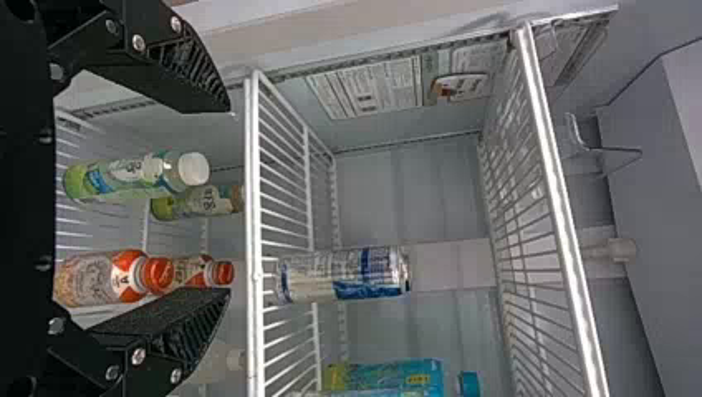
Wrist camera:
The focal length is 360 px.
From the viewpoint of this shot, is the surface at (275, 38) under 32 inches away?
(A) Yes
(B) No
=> (A) Yes
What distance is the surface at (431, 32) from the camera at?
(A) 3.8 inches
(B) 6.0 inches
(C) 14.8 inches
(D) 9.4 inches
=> (C) 14.8 inches
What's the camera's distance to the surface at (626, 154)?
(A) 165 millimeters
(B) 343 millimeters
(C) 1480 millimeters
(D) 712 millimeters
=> (B) 343 millimeters
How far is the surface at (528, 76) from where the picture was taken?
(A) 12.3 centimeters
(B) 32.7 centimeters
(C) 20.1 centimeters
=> (B) 32.7 centimeters
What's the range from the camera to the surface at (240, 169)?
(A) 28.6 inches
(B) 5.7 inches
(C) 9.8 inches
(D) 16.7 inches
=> (A) 28.6 inches
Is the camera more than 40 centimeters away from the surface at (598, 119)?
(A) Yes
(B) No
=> (A) Yes
